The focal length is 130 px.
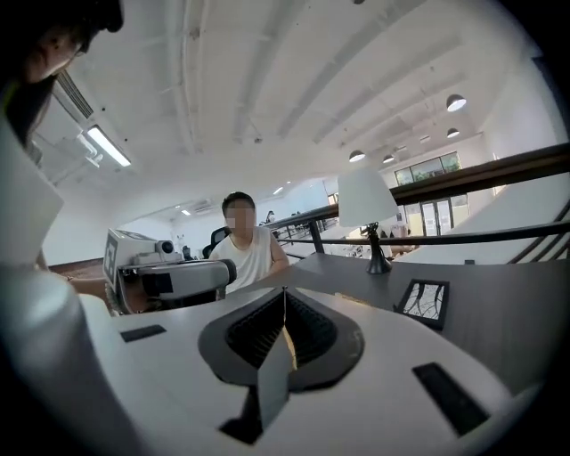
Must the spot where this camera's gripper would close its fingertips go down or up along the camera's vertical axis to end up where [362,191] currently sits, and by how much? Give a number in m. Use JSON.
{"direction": "up", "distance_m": 0.159}

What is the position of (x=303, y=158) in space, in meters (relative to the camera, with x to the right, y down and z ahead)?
(0.552, -2.252, 4.229)

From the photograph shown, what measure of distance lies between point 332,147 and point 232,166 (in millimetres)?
3618

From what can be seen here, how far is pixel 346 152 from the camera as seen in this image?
4.827m

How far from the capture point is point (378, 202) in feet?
1.130

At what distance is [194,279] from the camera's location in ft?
0.329

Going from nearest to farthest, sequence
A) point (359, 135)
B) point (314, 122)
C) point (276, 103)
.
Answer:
1. point (276, 103)
2. point (314, 122)
3. point (359, 135)

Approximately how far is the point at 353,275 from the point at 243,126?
3.667 meters

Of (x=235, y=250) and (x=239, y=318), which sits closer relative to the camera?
(x=239, y=318)

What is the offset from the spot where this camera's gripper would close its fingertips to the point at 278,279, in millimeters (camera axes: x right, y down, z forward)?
(-34, 212, 531)

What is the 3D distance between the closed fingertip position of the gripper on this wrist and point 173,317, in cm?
7.7

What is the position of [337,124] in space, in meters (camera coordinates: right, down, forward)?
(1.525, -3.067, 3.397)

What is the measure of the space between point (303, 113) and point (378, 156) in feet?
13.995

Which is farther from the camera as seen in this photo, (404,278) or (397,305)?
(404,278)

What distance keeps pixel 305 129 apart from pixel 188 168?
11.394ft

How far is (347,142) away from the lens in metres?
4.519

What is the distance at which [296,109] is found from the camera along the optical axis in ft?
8.970

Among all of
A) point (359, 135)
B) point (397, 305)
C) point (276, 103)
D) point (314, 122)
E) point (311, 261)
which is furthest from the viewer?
point (359, 135)

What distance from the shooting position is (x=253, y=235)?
2.727 feet

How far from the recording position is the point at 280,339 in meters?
0.270

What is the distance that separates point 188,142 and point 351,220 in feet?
11.712

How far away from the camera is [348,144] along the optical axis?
181.06 inches

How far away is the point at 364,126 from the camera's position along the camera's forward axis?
11.783ft

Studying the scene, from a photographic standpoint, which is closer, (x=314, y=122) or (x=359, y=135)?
(x=314, y=122)

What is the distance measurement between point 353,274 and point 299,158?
4439 millimetres

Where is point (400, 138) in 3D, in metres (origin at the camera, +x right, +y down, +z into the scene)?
(4.536, -3.474, 3.880)

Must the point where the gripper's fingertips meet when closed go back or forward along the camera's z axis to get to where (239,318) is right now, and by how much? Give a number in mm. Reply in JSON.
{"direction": "back", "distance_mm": 46}
